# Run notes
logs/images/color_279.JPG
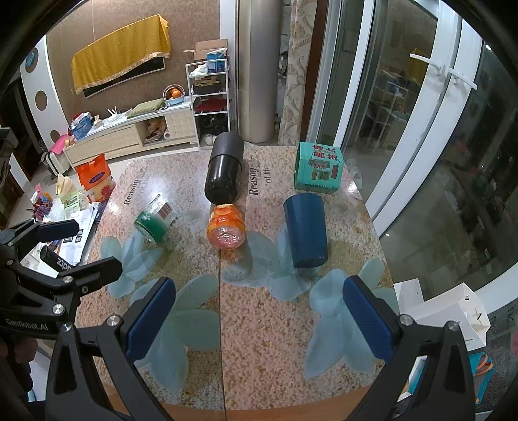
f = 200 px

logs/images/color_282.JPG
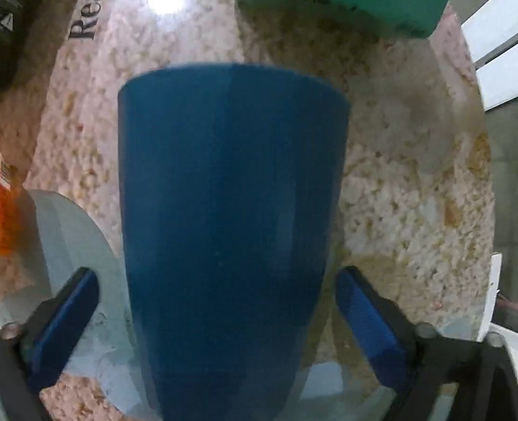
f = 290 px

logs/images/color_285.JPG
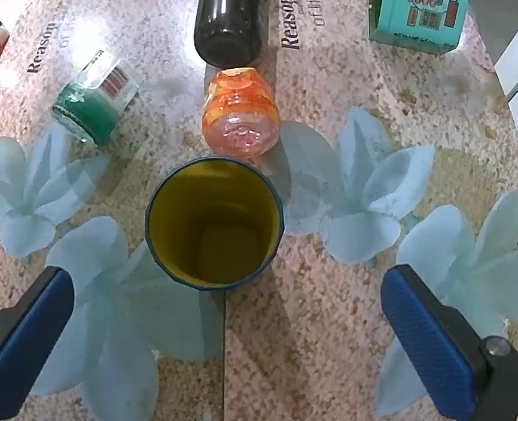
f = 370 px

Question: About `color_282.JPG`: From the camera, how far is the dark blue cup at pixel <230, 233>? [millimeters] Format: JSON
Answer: {"result_mm": 67}

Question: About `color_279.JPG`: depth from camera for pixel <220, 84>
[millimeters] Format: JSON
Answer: {"result_mm": 1312}

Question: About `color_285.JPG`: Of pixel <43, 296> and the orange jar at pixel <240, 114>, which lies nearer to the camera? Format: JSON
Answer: {"result": "pixel <43, 296>"}

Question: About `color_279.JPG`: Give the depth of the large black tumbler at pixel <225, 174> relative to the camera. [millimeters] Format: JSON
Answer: {"result_mm": 373}

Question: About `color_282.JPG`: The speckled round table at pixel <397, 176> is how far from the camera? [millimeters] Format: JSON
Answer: {"result_mm": 140}

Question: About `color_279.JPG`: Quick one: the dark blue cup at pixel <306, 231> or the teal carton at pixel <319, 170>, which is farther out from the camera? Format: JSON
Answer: {"result": "teal carton"}

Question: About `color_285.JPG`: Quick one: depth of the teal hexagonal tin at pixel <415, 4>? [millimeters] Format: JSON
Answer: {"result_mm": 290}

